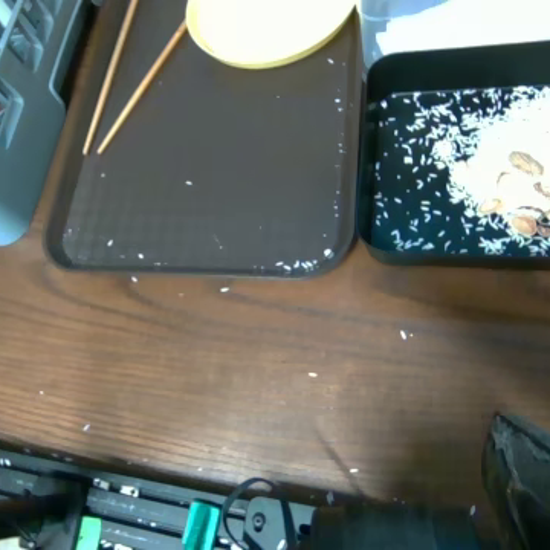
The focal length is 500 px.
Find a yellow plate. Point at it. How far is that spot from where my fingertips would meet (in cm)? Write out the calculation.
Where the fingertips would meet: pixel (231, 455), depth ≈ 9.5 cm
Yellow plate: pixel (255, 32), depth ≈ 51.4 cm
Forward = object depth − fingertip depth = 51.4 − 9.5 = 41.9 cm
Right of the fingertips ≈ 2.5 cm
Down from the fingertips ≈ -28.5 cm
Straight-line distance = √(forward² + right² + down²) = √(41.9² + 2.5² + (-28.5)²) = 50.7 cm
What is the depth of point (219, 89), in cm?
50.7
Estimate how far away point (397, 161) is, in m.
0.421
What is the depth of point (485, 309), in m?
0.360
